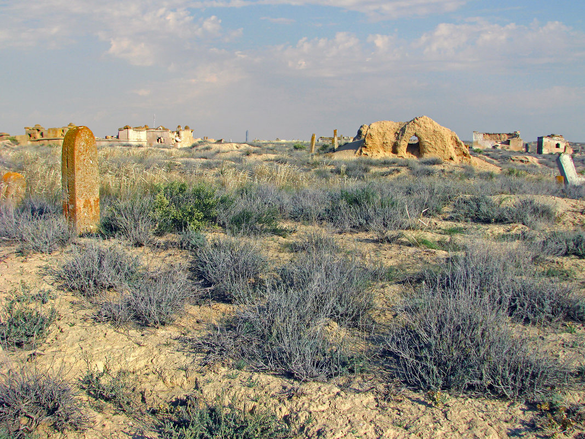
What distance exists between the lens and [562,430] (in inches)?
80.8

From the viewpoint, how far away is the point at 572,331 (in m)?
3.00

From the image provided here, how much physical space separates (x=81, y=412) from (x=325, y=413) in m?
1.51

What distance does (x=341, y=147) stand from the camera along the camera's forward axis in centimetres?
2017

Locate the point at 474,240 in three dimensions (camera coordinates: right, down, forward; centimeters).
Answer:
(234, 27, 488)

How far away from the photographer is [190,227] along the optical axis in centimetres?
520

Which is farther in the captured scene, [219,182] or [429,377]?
[219,182]

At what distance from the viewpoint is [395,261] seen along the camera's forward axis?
4.56 metres

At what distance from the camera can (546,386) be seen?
235cm

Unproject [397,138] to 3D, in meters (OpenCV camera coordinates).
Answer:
(4.60, -3.53, 16.70)

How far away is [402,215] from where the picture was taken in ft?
20.4

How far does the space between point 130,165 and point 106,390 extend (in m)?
7.81

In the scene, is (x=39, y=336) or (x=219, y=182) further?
(x=219, y=182)

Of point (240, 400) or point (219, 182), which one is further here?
point (219, 182)

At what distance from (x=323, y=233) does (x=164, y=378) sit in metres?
3.06

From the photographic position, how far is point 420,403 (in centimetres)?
232

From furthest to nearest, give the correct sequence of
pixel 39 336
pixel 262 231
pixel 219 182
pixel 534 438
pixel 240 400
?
pixel 219 182, pixel 262 231, pixel 39 336, pixel 240 400, pixel 534 438

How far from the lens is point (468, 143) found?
42062 millimetres

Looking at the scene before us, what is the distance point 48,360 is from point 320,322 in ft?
6.63

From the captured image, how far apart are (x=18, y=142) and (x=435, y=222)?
28.0 meters

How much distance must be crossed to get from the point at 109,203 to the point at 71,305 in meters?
3.29

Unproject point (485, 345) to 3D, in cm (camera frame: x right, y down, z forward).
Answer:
(124, 81, 246)

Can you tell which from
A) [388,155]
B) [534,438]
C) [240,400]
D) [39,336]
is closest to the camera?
[534,438]
